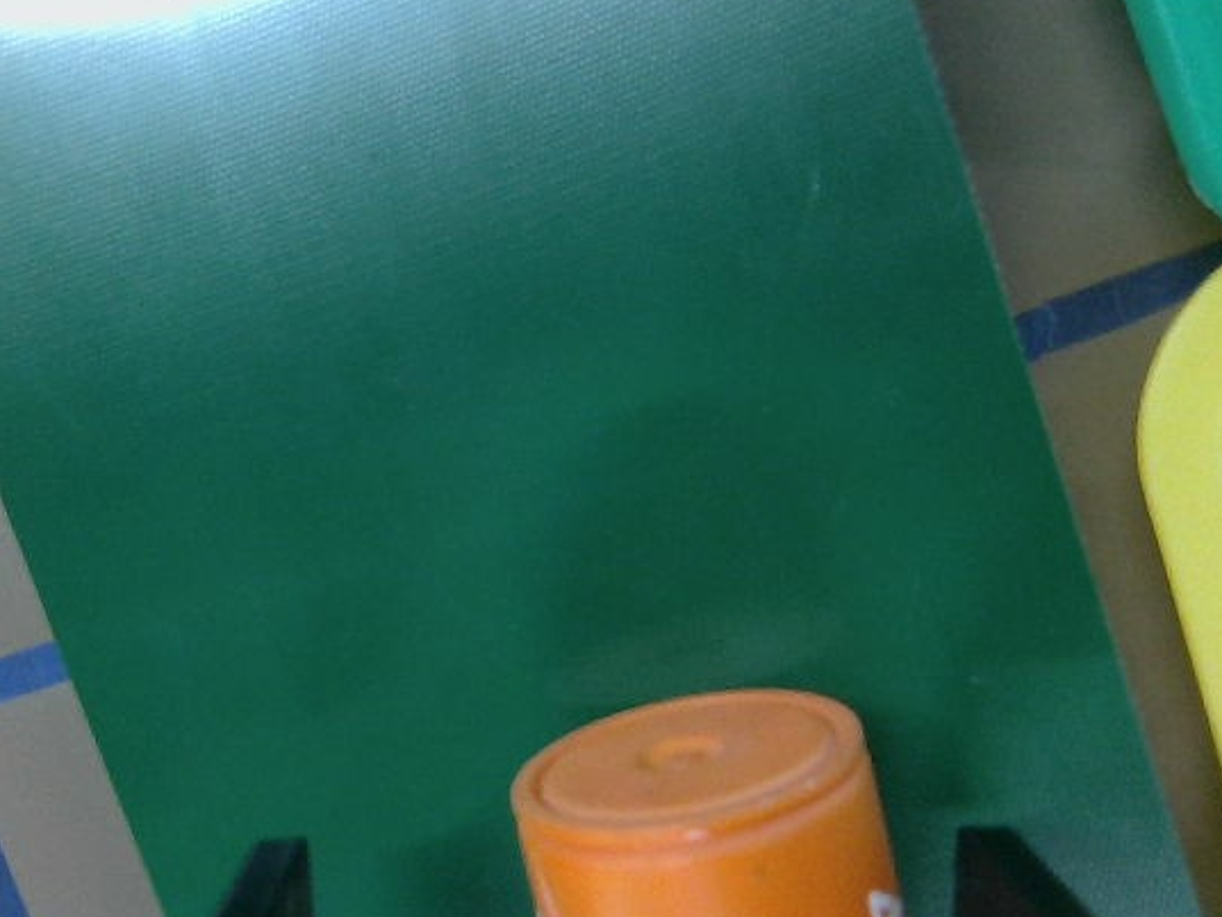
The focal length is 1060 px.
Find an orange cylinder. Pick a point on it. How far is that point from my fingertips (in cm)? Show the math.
Where the fingertips would meet: at (626, 856), depth ≈ 16.0 cm
Orange cylinder: at (704, 833), depth ≈ 12.0 cm
Forward = object depth − fingertip depth = 12.0 − 16.0 = -4.0 cm
Right of the fingertips ≈ 0.6 cm
Down from the fingertips ≈ -1.7 cm
Straight-line distance = √(forward² + right² + down²) = √((-4.0)² + 0.6² + (-1.7)²) = 4.4 cm
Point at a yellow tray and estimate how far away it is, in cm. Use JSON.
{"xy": [1209, 390], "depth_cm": 17.7}
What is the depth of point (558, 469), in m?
0.153
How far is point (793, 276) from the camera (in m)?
0.146
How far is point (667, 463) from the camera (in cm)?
15.1
